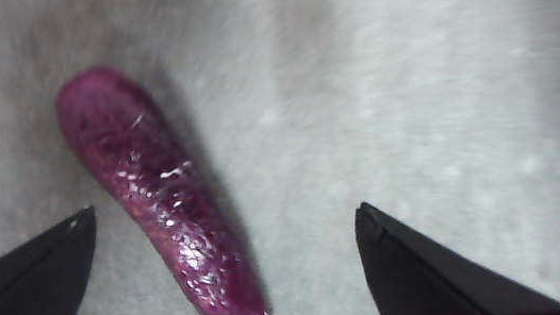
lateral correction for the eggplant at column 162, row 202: Left.
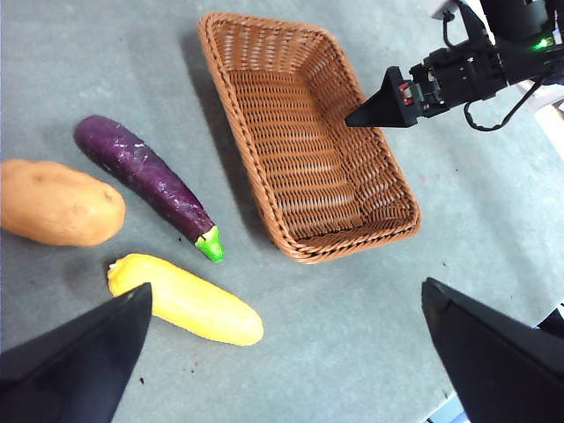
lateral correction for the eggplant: Left.
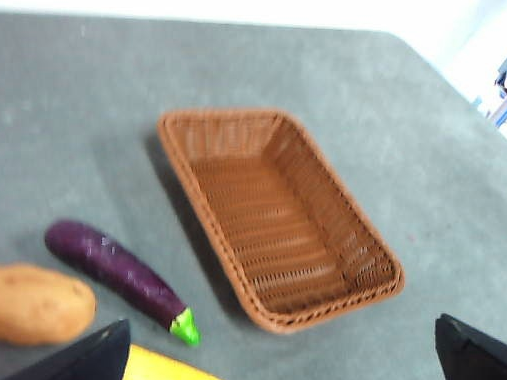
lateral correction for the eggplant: Left.
